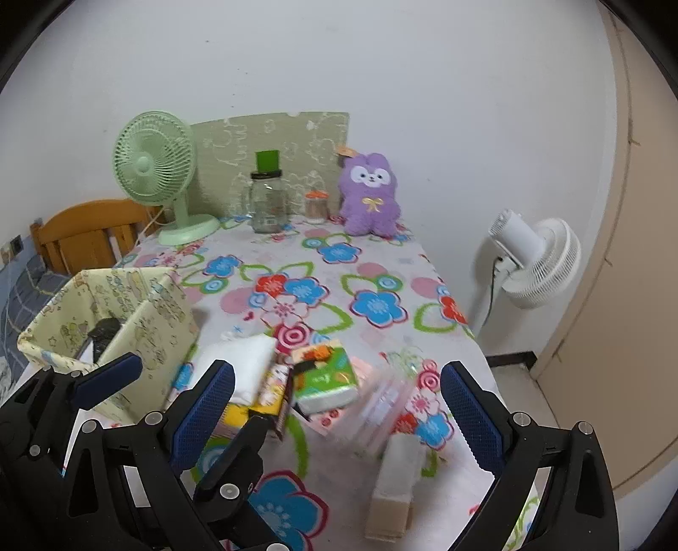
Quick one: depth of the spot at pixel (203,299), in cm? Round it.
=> Depth: 36 cm.
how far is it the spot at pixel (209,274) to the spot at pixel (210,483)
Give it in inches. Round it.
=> About 16 in, straight-line.
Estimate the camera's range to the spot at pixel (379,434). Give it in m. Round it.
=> 0.19 m.
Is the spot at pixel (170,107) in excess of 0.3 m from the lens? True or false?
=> true
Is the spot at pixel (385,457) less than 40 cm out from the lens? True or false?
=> true
